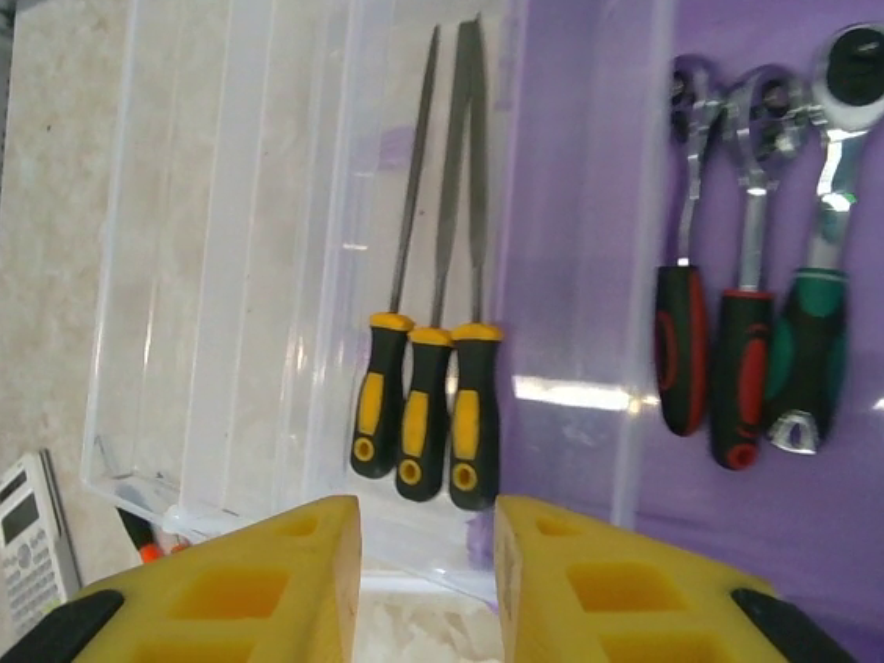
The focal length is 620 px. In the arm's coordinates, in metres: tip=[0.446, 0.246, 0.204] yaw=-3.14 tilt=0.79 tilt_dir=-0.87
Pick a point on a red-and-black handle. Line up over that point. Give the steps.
Red-and-black handle: pixel (734, 403)
Spot straight below the gripper: (668, 428)
Error right in the image ≈ 0.025 m
Error up in the image ≈ 0.010 m
Image right, in the arm's axes = (cos(yaw), sin(yaw)) = (cos(-3.14), sin(-3.14)) = (-1.000, -0.002)
Image up, in the arm's axes = (-sin(yaw), cos(yaw)) = (0.002, -1.000)
Move = error right × image right + error up × image up = 0.025 × (-1.000, -0.002) + 0.010 × (0.002, -1.000) = (-0.025, -0.010) m
New position = tip + move = (0.446, 0.246) + (-0.025, -0.010) = (0.421, 0.236) m
Length of the move = √((-0.025)² + (-0.010)²) = 0.027 m
Lined up to begin with (within 0.02 m)? 0.027 ≥ 0.02, so no
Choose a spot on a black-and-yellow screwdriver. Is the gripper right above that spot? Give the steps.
Black-and-yellow screwdriver: pixel (380, 400)
Spot straight below the gripper: (668, 428)
Error right in the image ≈ -0.083 m
Error up in the image ≈ 0.012 m
Image right, in the arm's axes = (cos(yaw), sin(yaw)) = (cos(-3.14), sin(-3.14)) = (-1.000, -0.002)
Image up, in the arm's axes = (-sin(yaw), cos(yaw)) = (0.002, -1.000)
Move = error right × image right + error up × image up = -0.083 × (-1.000, -0.002) + 0.012 × (0.002, -1.000) = (0.083, -0.012) m
New position = tip + move = (0.446, 0.246) + (0.083, -0.012) = (0.529, 0.234) m
Length of the move = √(0.083² + (-0.012)²) = 0.084 m
Lined up (within 0.02 m)? 0.084 ≥ 0.02, so no
